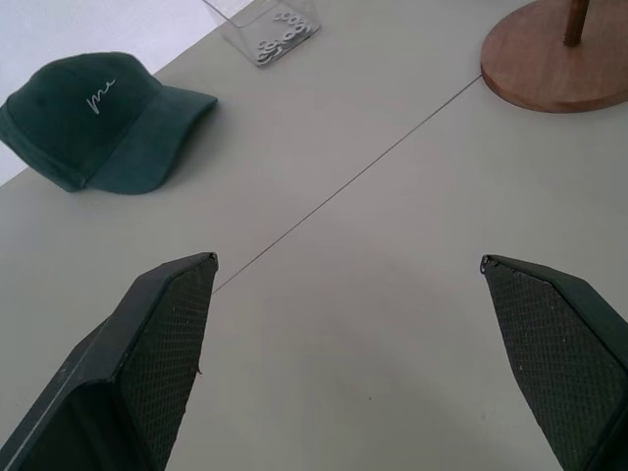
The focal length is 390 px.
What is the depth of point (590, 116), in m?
0.28
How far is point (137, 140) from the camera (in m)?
0.43
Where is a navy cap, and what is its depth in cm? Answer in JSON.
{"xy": [98, 123], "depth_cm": 43.5}
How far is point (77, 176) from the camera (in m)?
0.45
